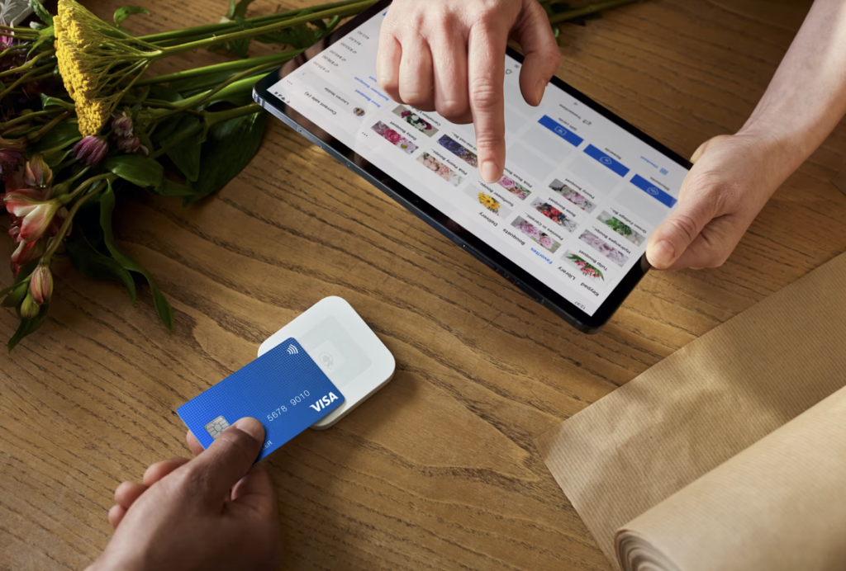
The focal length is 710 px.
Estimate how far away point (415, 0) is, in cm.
44.6
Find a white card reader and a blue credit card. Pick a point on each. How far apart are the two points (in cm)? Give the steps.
White card reader: at (340, 351), depth ≈ 46.0 cm
Blue credit card: at (265, 398), depth ≈ 44.0 cm
Difference across the image ≈ 5.2 cm
Depth difference = 46.0 - 44.0 = 2.0 cm
Distance = sqrt(difference across the image^2 + depth difference^2) = sqrt(5.2^2 + 2.0^2) = 5.6 cm
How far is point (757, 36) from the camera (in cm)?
57.3
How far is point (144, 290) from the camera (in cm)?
48.8
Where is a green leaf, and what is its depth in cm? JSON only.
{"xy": [130, 261], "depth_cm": 47.2}
